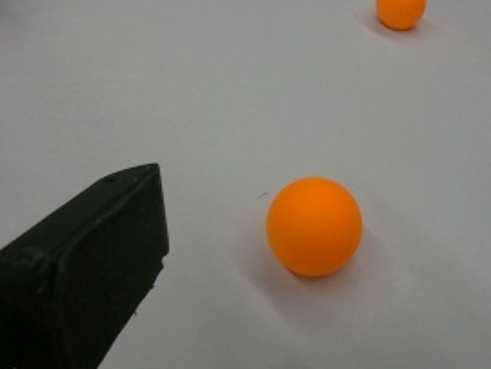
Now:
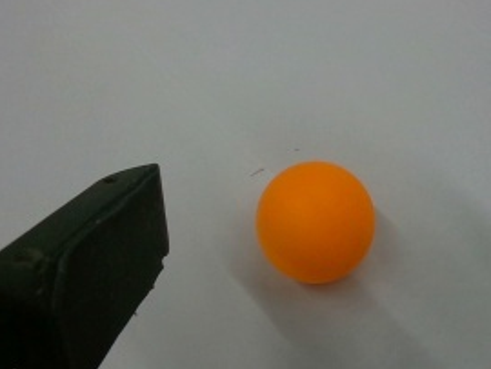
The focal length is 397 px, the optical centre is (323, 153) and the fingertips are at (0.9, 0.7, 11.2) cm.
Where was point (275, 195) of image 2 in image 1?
[281, 203]
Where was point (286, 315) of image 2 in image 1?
[289, 307]
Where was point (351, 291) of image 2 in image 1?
[345, 287]
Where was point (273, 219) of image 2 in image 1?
[281, 221]
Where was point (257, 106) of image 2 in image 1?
[259, 144]
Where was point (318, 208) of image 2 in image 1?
[319, 209]
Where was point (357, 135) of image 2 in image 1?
[344, 169]
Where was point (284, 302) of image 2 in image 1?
[287, 297]
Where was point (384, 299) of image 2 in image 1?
[374, 293]
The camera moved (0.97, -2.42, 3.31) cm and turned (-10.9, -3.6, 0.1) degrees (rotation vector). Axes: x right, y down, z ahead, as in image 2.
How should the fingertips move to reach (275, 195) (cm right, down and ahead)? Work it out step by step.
In image 1: (281, 203)
Lens distortion: small
Without the rotation = (281, 203) rotated by (10.9, 3.6, -0.1) degrees = (306, 127)
Disparity in y = 127 − 195 = -68 px
Pixels from centre = 127 − 153 = -26 px
Depth = (focal length × move down − pixels from centre × move ahead) / disparity = (397 × (-2.42) − (-26) × 3.31) / (-68) = (-960.74 − (-86.06)) / (-68) = -874.68 / (-68) = 12.9 cm
Right of the camera = (x − centre x) × depth / focal length = (275 − 323) × 12.9 / 397 = -1.6 cm
Down from the camera = (y − centre y) × depth / focal length = (195 − 153) × 12.9 / 397 = 1.4 cm
Offset = (right, down, depth) − fingertips = (-1.6, 1.4, 12.9) − (0.9, 0.7, 11.2) = (-2.5, 0.7, 1.7) cm
Is that point where the fingertips would close? maybe
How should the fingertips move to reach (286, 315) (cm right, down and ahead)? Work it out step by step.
In image 1: (289, 307)
Lens distortion: small
Without the rotation = (289, 307) rotated by (10.9, 3.6, -0.1) degrees = (315, 225)
Disparity in y = 225 − 315 = -90 px
Pixels from centre = 225 − 153 = 72 px
Depth = (focal length × move down − pixels from centre × move ahead) / disparity = (397 × (-2.42) − 72 × 3.31) / (-90) = (-960.74 − 238.32) / (-90) = -1199.06 / (-90) = 13.3 cm
Right of the camera = (x − centre x) × depth / focal length = (286 − 323) × 13.3 / 397 = -1.2 cm
Down from the camera = (y − centre y) × depth / focal length = (315 − 153) × 13.3 / 397 = 5.4 cm
Offset = (right, down, depth) − fingertips = (-1.2, 5.4, 13.3) − (0.9, 0.7, 11.2) = (-2.1, 4.7, 2.1) cm
Is that point where the fingertips would close? no
